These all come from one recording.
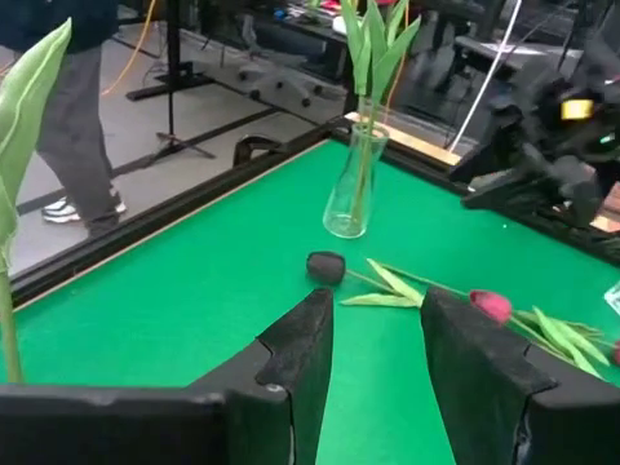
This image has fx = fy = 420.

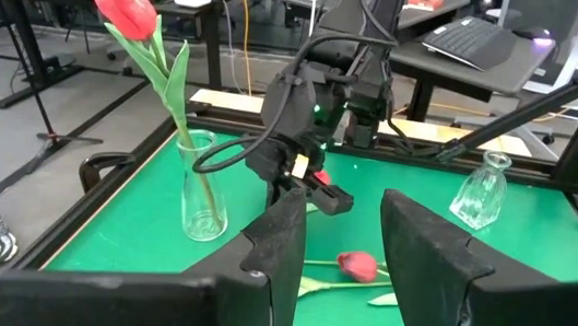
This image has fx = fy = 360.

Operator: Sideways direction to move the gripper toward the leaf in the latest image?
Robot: right
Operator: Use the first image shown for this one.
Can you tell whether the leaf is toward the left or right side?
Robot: left
